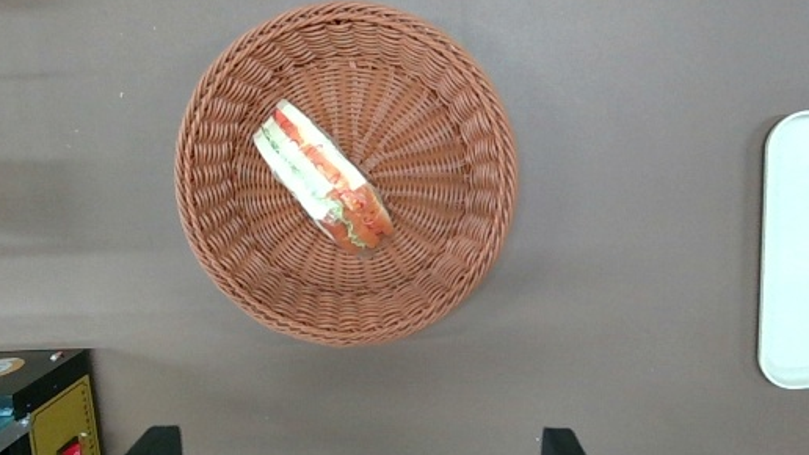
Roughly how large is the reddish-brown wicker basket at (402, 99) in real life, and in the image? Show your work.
Physical size ~ 29.1 cm
Edges: (224, 51), (466, 294)
Apparent size = sqrt((466 - 224)**2 + (294 - 51)**2) = 343 px
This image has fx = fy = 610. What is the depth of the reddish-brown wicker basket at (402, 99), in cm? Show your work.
Depth = focal length * physical size / apparent size = 610 * 29.1 / 343 = 51.8 cm
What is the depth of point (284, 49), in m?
0.524
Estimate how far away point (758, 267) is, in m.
0.581
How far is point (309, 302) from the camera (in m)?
0.564
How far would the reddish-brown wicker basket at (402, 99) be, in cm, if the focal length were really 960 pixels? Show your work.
Depth = focal length * physical size / apparent size = 960 * 29.1 / 343 = 81.4 cm
